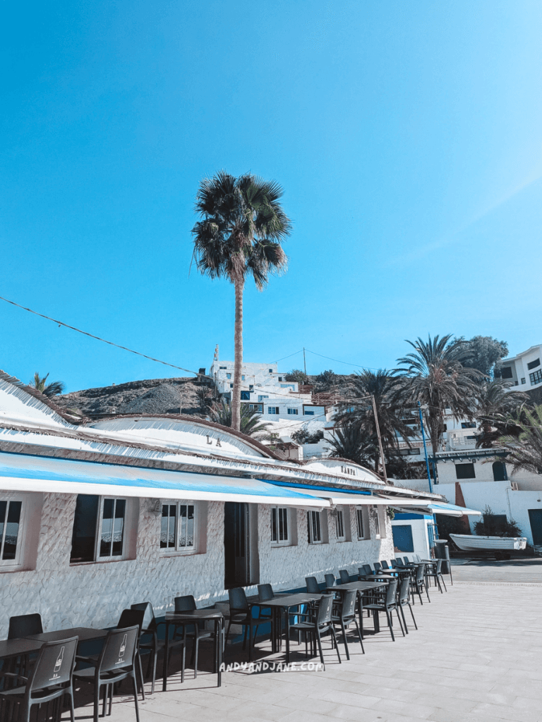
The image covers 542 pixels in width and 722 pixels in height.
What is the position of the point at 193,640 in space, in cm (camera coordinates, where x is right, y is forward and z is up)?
(-121, 753, -435)

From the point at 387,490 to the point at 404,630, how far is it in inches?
240

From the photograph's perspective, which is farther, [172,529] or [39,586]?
[172,529]

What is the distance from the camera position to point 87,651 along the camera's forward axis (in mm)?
6441

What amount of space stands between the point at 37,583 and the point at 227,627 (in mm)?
3471

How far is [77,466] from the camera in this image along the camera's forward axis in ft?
18.7

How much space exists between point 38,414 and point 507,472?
33.5 m

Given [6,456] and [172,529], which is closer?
[6,456]

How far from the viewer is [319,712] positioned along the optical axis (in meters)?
5.28

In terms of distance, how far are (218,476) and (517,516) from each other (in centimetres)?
2865

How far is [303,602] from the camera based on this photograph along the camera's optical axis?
25.0 feet

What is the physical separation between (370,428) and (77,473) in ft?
110

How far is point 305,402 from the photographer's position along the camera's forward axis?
68.0m

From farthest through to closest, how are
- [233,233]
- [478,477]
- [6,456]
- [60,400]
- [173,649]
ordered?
[60,400]
[478,477]
[233,233]
[173,649]
[6,456]

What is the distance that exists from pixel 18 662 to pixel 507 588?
50.6 ft

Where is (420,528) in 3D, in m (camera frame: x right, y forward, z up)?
(6.40, 20.80, -7.19)

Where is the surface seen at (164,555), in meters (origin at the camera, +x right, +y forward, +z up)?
(-1.74, 7.95, -3.20)

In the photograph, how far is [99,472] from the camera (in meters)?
5.57

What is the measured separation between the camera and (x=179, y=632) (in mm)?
7629

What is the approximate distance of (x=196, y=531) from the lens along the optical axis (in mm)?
8906

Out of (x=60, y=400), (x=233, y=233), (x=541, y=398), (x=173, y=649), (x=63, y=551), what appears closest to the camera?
(x=63, y=551)

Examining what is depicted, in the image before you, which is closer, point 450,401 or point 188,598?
point 188,598

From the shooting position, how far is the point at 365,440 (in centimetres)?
3628
